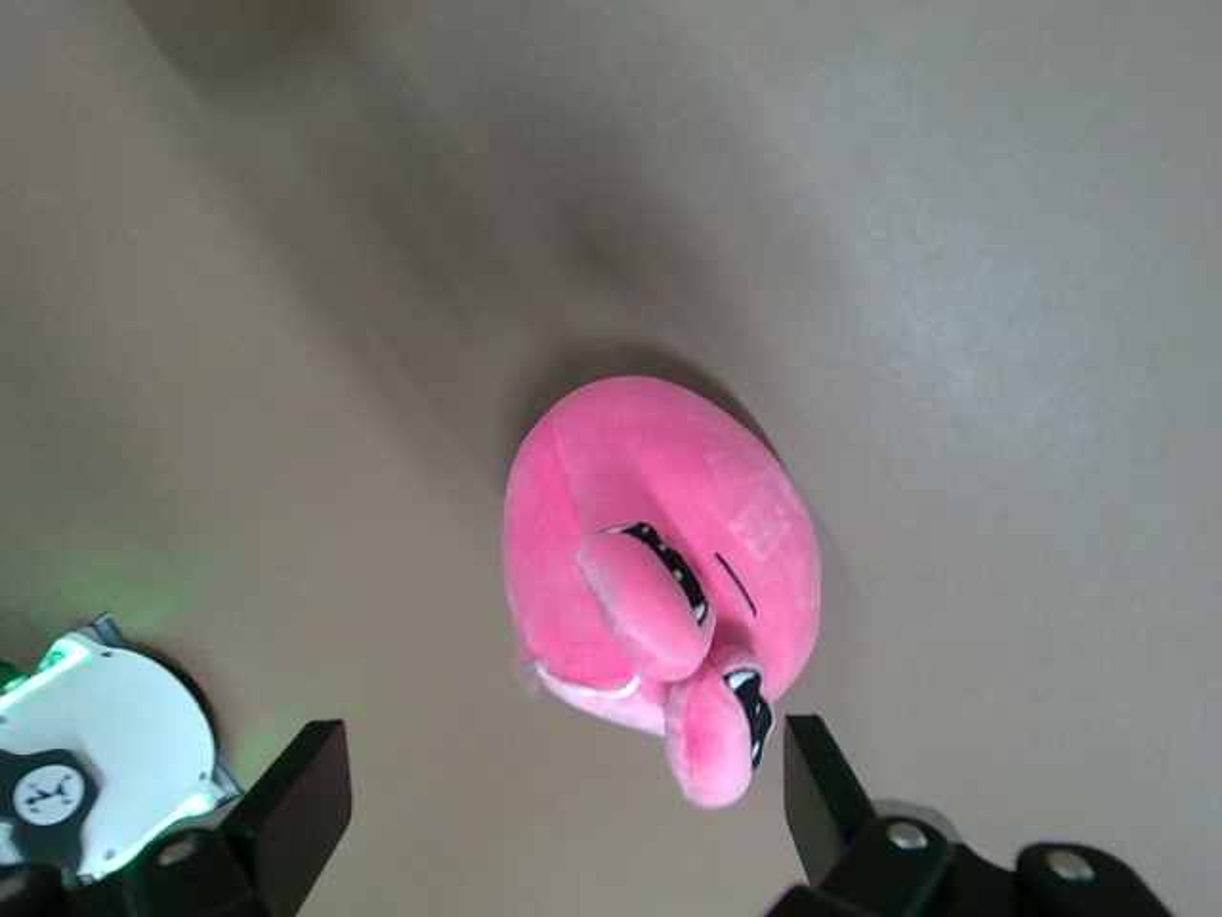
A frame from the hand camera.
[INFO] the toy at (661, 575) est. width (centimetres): 17.5
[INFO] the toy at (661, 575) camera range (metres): 0.259
